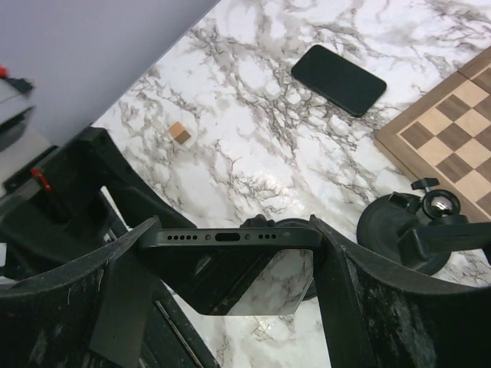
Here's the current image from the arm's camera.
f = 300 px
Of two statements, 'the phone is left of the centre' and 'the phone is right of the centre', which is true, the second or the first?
the second
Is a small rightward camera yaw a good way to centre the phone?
yes
